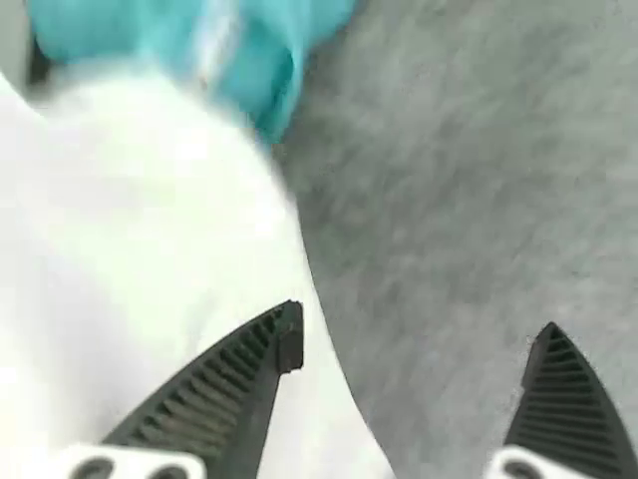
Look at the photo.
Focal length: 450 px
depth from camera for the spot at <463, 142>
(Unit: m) 0.210
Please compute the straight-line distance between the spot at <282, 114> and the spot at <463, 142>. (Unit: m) 0.085
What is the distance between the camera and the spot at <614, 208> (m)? 0.223
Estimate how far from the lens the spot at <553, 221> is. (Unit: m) 0.222
